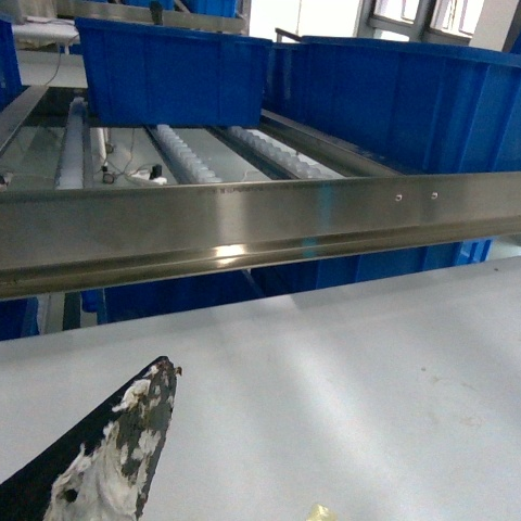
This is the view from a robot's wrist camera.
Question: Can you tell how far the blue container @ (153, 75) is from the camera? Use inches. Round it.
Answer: I'd say 31 in.

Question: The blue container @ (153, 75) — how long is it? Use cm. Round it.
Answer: About 32 cm, I think.

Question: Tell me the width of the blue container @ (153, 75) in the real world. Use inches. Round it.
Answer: Around 7 in across.

